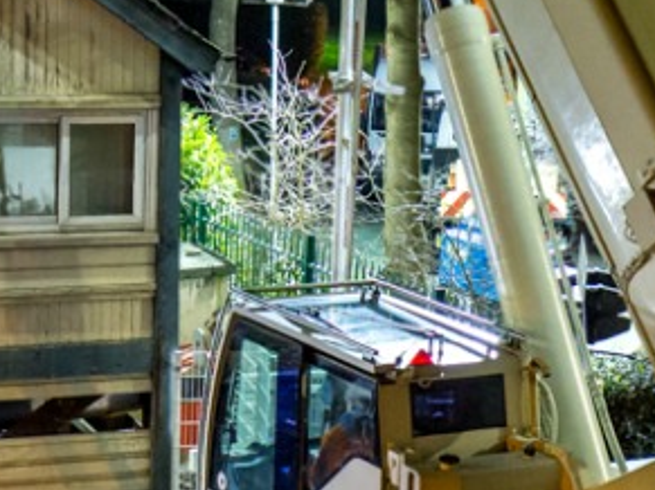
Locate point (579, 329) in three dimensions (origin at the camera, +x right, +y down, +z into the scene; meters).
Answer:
(1.21, 0.41, 8.35)

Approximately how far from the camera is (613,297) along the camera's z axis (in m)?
21.1

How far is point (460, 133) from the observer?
867 centimetres

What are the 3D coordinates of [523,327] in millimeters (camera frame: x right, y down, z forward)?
(933, 394, 8238)

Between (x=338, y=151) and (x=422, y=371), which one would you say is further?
(x=338, y=151)

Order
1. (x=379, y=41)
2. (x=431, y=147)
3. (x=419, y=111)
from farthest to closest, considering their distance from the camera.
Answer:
(x=379, y=41) → (x=431, y=147) → (x=419, y=111)

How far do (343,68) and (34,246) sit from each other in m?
3.04

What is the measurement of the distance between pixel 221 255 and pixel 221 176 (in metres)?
2.69

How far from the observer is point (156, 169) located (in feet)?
47.0

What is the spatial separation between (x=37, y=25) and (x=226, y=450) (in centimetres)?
634

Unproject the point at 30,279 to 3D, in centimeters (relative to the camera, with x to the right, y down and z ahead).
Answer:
(-244, 28, 1397)

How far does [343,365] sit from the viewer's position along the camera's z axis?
7.46 metres

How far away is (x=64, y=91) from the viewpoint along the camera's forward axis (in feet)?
45.5

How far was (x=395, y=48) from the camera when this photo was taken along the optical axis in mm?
19967

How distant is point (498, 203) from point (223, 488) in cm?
194

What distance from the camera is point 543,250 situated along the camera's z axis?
8.33 meters

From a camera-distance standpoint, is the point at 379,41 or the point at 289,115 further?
the point at 379,41

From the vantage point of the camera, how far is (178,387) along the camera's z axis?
573 inches

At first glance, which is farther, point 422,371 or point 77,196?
point 77,196

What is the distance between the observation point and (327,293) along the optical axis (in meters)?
9.47

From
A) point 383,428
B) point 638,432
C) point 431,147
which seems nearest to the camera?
point 383,428

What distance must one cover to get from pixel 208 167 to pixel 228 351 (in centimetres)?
1273

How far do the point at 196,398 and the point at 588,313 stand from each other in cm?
760
